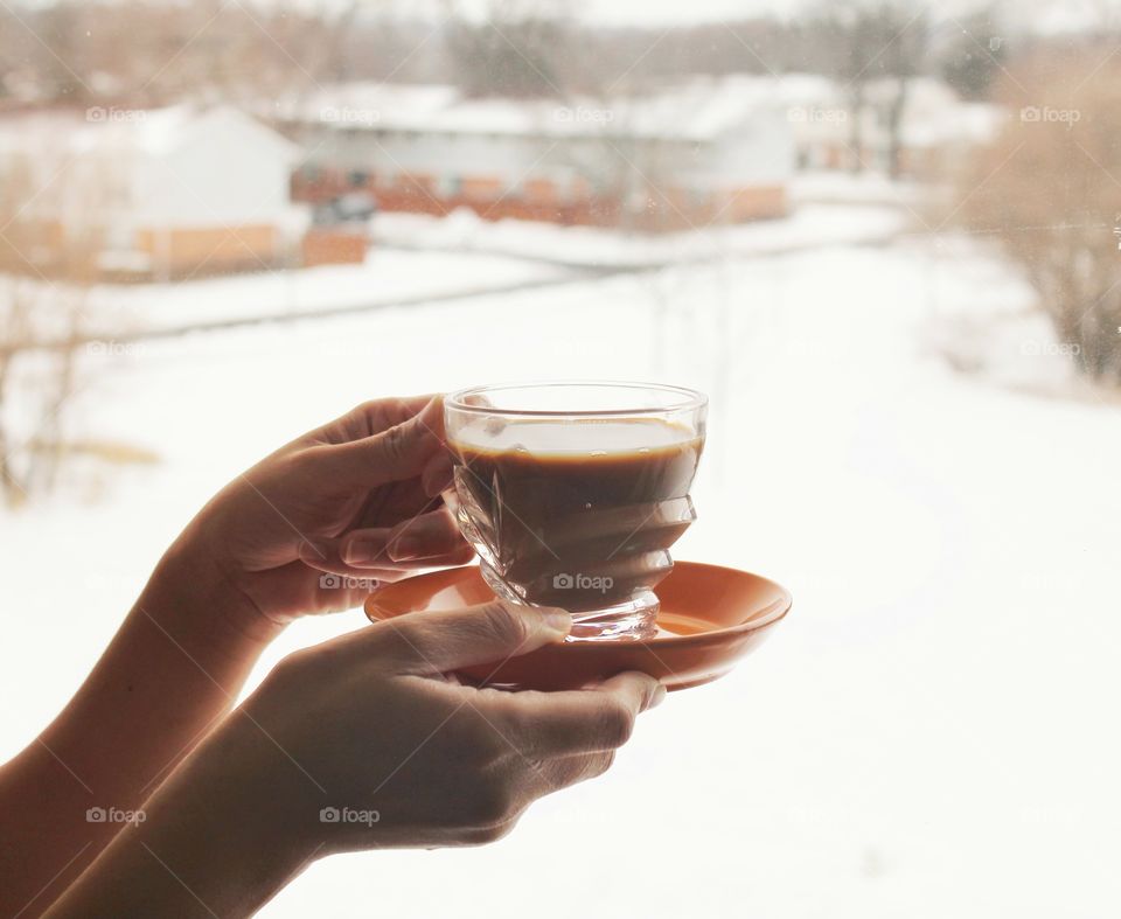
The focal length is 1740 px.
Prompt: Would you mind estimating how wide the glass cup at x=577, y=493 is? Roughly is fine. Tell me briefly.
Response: About 4 inches.

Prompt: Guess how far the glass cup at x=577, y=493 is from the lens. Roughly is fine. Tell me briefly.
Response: Maybe 23 inches.

